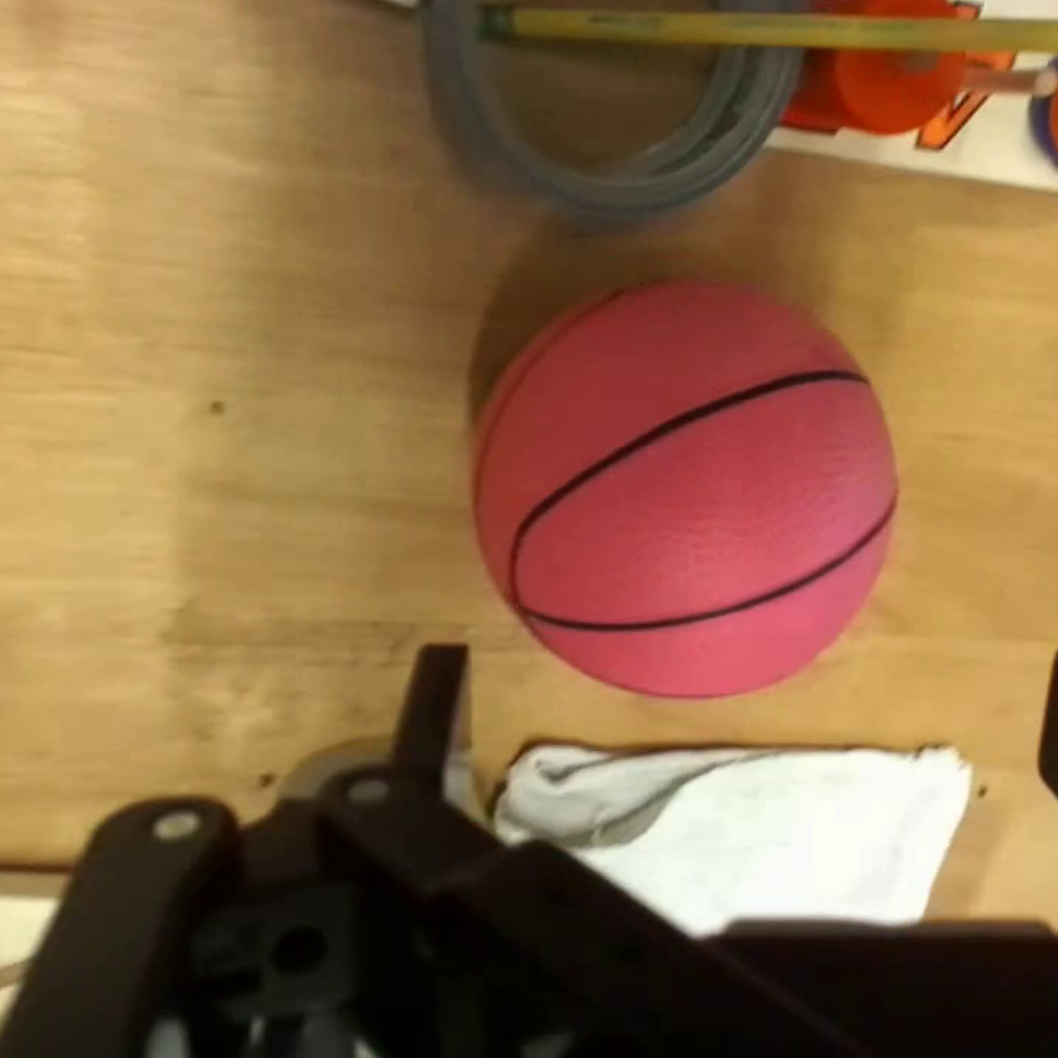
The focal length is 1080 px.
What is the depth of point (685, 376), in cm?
26.3
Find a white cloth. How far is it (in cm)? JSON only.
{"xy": [733, 832], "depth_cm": 44.3}
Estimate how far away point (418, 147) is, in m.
0.312
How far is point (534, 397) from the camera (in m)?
0.278
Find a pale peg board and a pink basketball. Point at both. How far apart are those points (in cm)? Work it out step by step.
Pale peg board: pixel (995, 152), depth ≈ 33.3 cm
Pink basketball: pixel (681, 431), depth ≈ 26.0 cm
Offset in the image plane ≈ 14.1 cm
Depth offset = 33.3 - 26.0 = 7.3 cm
Total distance = √(offset in the image plane² + depth offset²) = √(14.1² + 7.3²) = 15.9 cm
